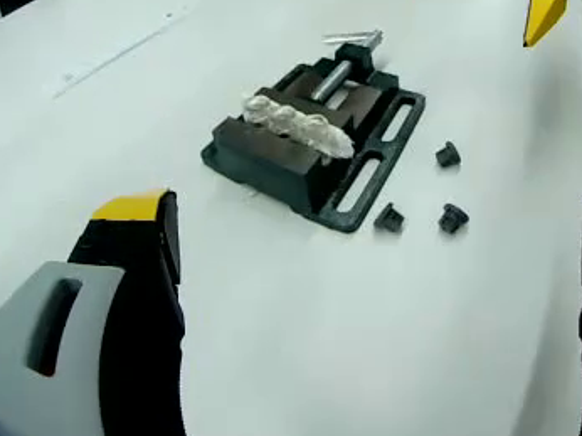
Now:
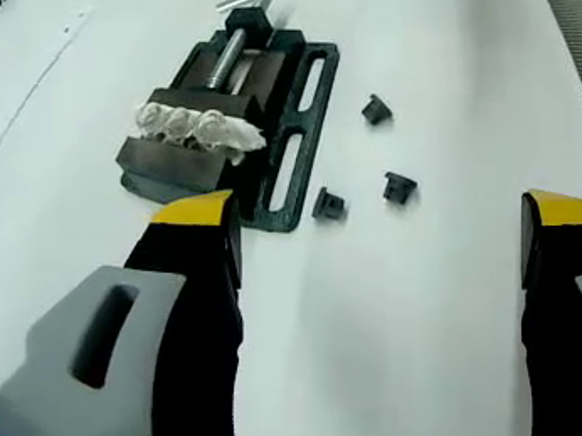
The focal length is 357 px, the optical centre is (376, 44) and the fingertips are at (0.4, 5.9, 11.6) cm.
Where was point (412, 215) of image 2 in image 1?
[459, 242]
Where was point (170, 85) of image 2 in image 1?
[274, 88]
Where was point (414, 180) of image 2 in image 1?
[468, 216]
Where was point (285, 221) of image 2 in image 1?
[348, 222]
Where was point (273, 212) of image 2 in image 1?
[339, 213]
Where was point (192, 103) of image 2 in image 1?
[298, 105]
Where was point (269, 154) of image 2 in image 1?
[349, 166]
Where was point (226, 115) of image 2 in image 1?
[329, 122]
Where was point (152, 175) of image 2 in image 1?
[244, 152]
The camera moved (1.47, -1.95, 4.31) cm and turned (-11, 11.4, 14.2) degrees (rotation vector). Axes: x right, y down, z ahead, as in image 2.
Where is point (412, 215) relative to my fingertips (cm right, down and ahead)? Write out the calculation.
Match in image 1: (459, 242)
Lens distortion: too large to triangulate
Estimated depth ≈ 17.8 cm
Right of the camera ≈ 2.0 cm
Down from the camera ≈ 9.3 cm
From the fingertips = (right, down, depth) − fingertips = (2.0, 9.3, 17.8) − (0.4, 5.9, 11.6) = (1.6, 3.4, 6.2) cm
Between the fingers? no
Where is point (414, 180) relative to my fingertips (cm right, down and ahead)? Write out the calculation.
Match in image 1: (468, 216)
Lens distortion: too large to triangulate
Estimated depth ≈ 18.4 cm
Right of the camera ≈ 2.1 cm
Down from the camera ≈ 7.4 cm
From the fingertips = (right, down, depth) − fingertips = (2.1, 7.4, 18.4) − (0.4, 5.9, 11.6) = (1.7, 1.5, 6.8) cm
Between the fingers? no
